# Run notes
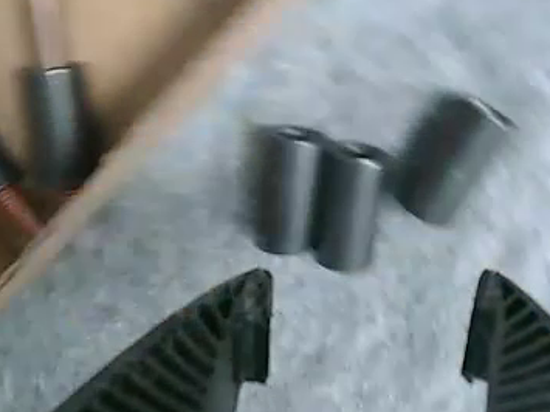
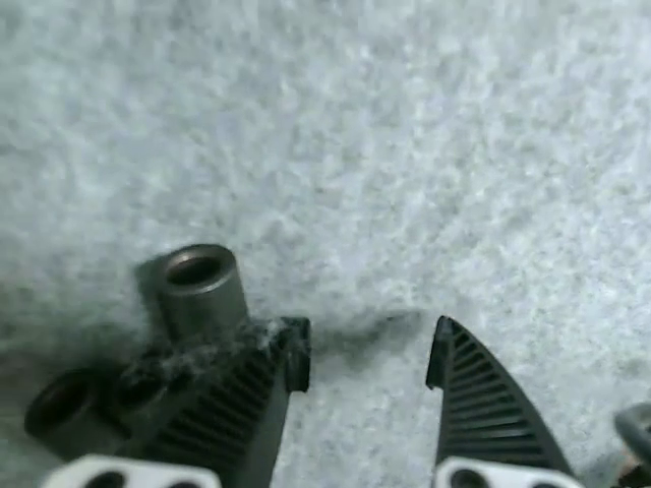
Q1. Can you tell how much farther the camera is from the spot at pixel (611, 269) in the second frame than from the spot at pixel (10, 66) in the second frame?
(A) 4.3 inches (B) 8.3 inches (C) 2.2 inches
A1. C

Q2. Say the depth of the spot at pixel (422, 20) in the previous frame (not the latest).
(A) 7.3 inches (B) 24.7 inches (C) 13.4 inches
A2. A

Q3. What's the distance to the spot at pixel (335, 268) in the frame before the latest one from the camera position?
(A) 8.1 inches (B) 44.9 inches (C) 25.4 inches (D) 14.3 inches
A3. A

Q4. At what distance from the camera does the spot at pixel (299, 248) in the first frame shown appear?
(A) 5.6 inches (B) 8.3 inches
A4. B

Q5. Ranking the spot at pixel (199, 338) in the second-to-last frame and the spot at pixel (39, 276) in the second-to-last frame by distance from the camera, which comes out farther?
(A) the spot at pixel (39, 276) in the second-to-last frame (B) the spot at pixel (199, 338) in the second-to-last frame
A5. A

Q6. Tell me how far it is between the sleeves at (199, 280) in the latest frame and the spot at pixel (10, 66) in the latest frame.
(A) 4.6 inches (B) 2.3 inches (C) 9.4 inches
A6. B

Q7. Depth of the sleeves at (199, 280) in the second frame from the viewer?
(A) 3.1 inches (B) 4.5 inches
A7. B

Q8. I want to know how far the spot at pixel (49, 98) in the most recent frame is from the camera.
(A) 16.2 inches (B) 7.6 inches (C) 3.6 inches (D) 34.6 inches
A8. C

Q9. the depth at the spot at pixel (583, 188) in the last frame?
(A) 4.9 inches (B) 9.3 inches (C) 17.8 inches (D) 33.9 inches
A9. A

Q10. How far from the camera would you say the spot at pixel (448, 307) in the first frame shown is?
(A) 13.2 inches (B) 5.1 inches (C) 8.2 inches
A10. C

